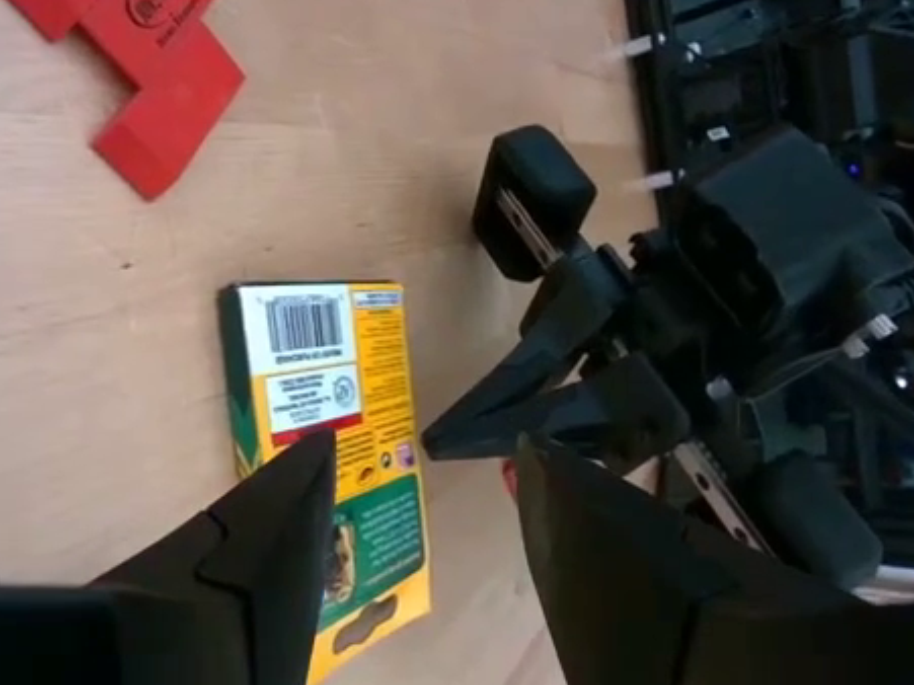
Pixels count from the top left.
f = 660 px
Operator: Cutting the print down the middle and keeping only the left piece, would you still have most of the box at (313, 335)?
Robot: yes
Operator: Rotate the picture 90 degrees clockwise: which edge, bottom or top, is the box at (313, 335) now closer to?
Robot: top
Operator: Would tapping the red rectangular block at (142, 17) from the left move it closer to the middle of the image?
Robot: yes
